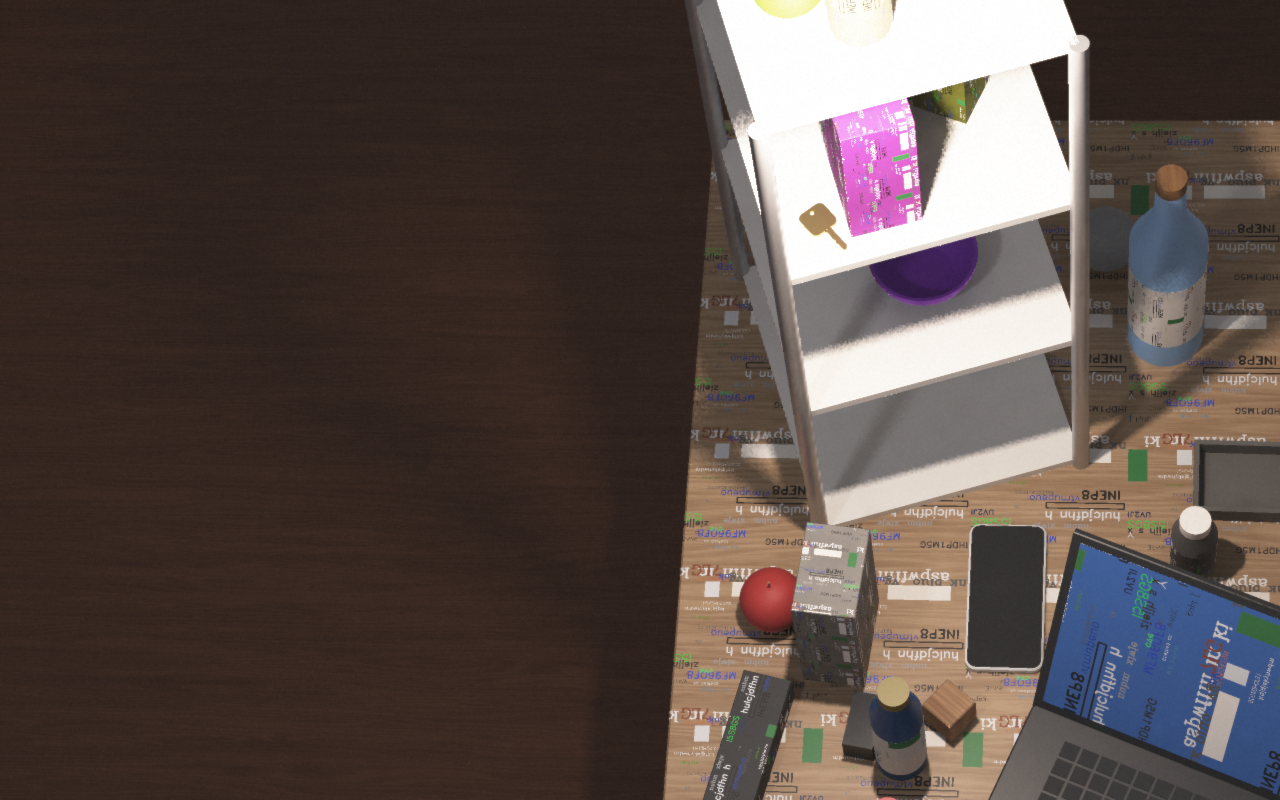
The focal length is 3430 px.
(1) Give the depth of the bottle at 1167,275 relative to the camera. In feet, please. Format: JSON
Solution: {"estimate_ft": 10.9}
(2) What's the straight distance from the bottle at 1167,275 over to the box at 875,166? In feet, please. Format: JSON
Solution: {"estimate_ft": 1.7}
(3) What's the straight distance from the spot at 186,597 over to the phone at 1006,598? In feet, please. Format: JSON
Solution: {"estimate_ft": 4.7}
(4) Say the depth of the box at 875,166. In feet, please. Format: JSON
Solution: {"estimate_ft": 9.5}
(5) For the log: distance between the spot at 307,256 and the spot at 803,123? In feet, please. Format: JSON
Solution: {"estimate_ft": 6.5}
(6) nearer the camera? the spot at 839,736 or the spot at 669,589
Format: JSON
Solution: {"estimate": "spot at 839,736"}
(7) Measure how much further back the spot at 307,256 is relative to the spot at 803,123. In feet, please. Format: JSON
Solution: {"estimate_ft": 6.2}
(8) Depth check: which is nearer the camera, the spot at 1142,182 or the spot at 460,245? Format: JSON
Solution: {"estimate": "spot at 1142,182"}
